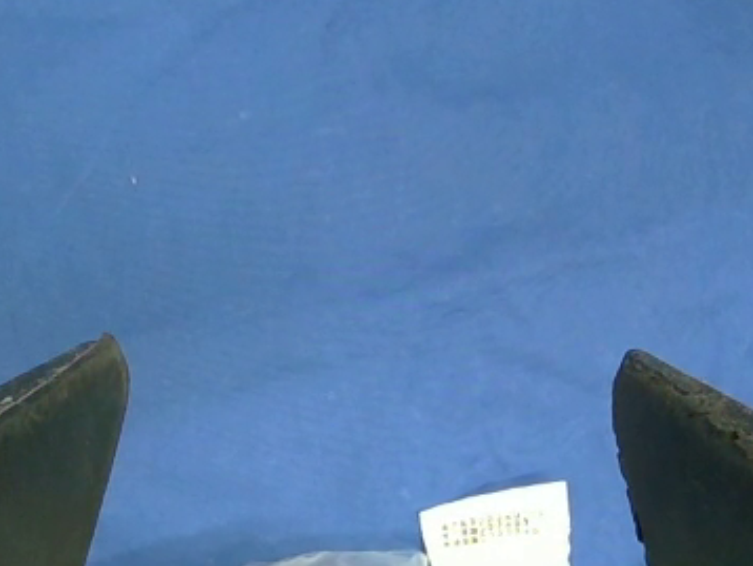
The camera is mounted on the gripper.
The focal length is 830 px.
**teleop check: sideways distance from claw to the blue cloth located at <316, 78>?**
The off-center distance of the blue cloth located at <316, 78> from the gripper centerline is 0.023 m to the left.

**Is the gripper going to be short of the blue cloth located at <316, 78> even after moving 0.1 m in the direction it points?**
Yes.

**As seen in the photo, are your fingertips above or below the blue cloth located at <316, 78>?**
The fingertips appear below the blue cloth located at <316, 78> in the photo.

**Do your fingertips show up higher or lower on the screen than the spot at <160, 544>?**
The fingertips are higher in the shot.

